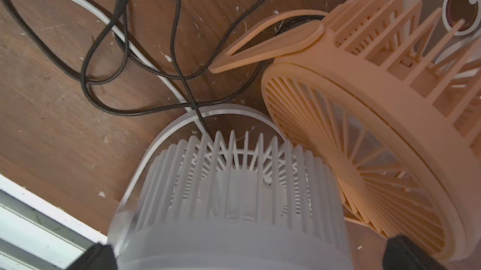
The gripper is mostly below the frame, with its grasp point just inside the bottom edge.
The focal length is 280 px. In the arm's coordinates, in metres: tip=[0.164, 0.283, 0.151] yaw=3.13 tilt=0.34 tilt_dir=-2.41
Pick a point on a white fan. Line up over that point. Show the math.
White fan: at (234, 260)
Going straight down, the gripper lands at: (227, 204)
Error right in the image ≈ -0.001 m
Error up in the image ≈ -0.012 m
Image right, in the arm's axes = (cos(yaw), sin(yaw)) = (cos(3.13), sin(3.13)) = (-1.000, 0.012)
Image up, in the arm's axes = (-sin(yaw), cos(yaw)) = (-0.012, -1.000)
Move = error right × image right + error up × image up = -0.001 × (-1.000, 0.012) + (-0.012) × (-0.012, -1.000) = (0.001, 0.012) m
Target = tip + move = (0.164, 0.283) + (0.001, 0.012) = (0.165, 0.295) m
Distance to move = √(0.001² + 0.012²) = 0.012 m
Lined up to begin with (within 0.02 m)? 0.012 < 0.02, so yes
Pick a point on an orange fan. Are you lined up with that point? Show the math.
Orange fan: at (418, 128)
Going straight down, the gripper lands at: (227, 204)
Error right in the image ≈ 0.069 m
Error up in the image ≈ 0.036 m
Image right, in the arm's axes = (cos(yaw), sin(yaw)) = (cos(3.13), sin(3.13)) = (-1.000, 0.012)
Image up, in the arm's axes = (-sin(yaw), cos(yaw)) = (-0.012, -1.000)
Move = error right × image right + error up × image up = 0.069 × (-1.000, 0.012) + 0.036 × (-0.012, -1.000) = (-0.069, -0.035) m
Target = tip + move = (0.164, 0.283) + (-0.069, -0.035) = (0.095, 0.248) m
Distance to move = √((-0.069)² + (-0.035)²) = 0.077 m
Lined up (within 0.02 m)? 0.077 ≥ 0.02, so no
